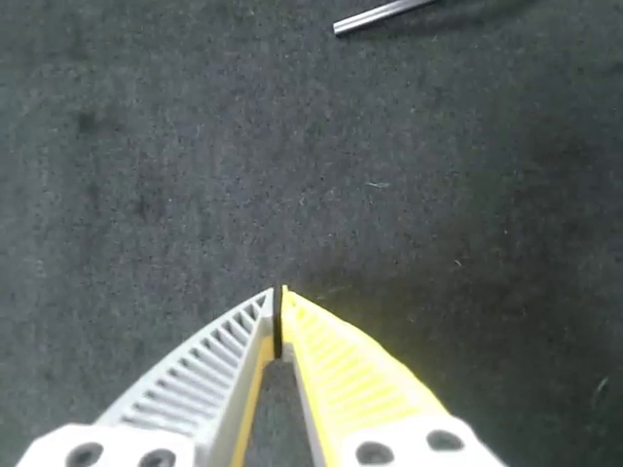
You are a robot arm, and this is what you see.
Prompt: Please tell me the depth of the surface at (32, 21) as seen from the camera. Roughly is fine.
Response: 7 in

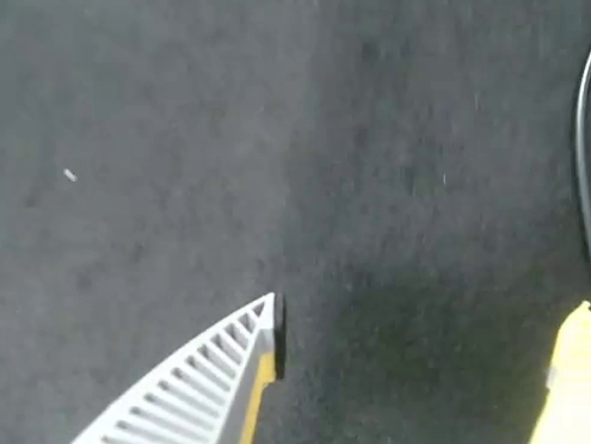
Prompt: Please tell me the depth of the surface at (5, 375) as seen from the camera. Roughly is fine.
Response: 7 in

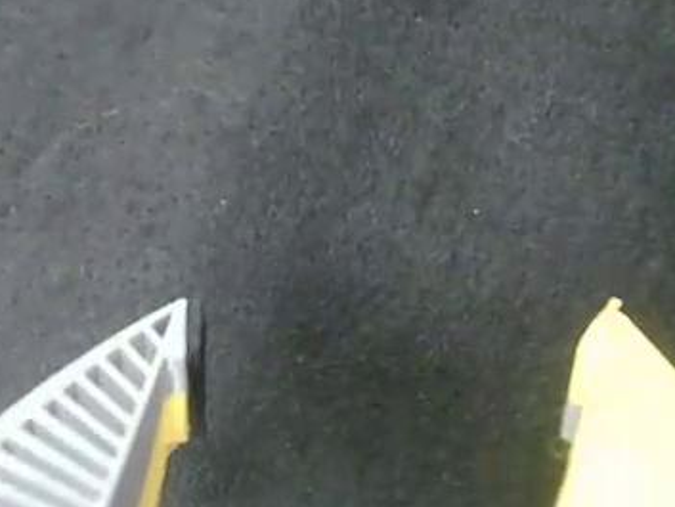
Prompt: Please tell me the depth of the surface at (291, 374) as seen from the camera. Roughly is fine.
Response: 6 in

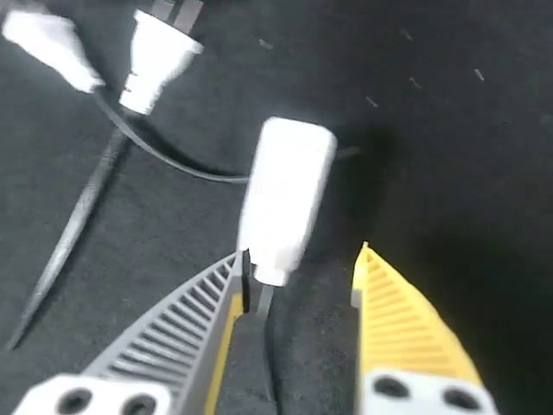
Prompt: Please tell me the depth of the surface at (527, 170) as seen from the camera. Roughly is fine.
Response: 6 in

